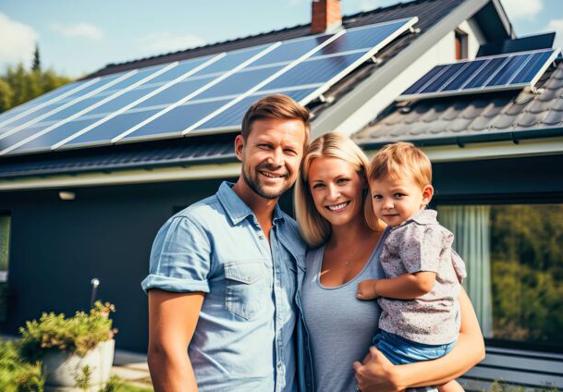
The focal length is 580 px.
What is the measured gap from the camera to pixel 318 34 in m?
11.2

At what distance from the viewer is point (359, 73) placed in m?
8.03

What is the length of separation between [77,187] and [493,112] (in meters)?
6.31

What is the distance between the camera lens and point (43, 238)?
10113 mm

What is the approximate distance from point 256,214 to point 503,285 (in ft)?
30.4

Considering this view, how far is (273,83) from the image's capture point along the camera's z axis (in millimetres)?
7904

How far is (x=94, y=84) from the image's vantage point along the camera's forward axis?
42.1 feet

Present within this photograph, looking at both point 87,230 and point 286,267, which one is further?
point 87,230

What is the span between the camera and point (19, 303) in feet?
33.5

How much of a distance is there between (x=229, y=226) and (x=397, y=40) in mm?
7553

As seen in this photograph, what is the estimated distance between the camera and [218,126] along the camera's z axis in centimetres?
707

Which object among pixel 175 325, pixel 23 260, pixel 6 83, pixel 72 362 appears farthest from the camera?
pixel 6 83

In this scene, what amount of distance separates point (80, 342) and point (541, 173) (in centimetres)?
530

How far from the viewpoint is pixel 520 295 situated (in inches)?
417

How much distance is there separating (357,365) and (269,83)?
606 centimetres

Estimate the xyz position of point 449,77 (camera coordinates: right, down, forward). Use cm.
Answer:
(239, -169, 817)

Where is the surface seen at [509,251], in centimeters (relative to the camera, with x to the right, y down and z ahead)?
(445, 107, 1118)

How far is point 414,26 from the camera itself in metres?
9.74

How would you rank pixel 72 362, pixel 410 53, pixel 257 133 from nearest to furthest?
pixel 257 133, pixel 72 362, pixel 410 53

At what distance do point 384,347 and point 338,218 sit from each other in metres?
0.60

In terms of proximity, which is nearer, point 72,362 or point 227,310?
point 227,310

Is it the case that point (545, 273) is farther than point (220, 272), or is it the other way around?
point (545, 273)

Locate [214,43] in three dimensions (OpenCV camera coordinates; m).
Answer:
(-1.59, -3.65, 13.94)
